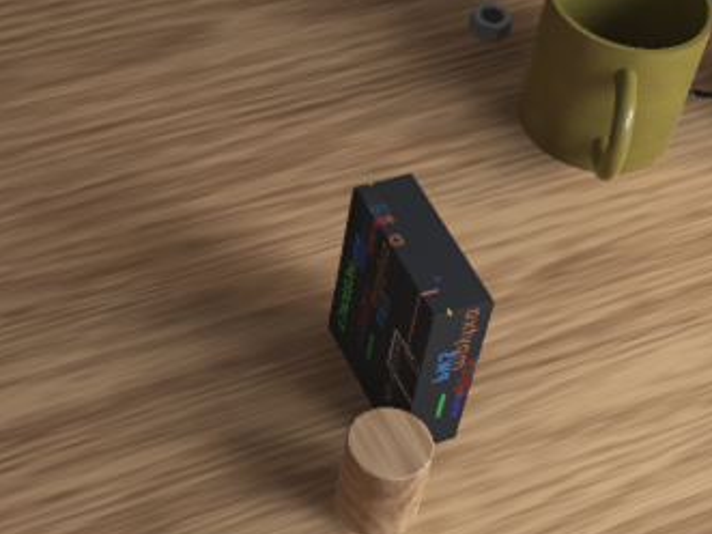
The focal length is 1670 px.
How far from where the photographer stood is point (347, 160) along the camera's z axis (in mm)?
802

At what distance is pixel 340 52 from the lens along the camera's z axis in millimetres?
854

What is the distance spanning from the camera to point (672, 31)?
828 mm

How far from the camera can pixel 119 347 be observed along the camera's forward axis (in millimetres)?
710

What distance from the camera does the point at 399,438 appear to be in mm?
645

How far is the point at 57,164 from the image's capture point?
30.54 inches

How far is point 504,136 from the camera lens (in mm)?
828
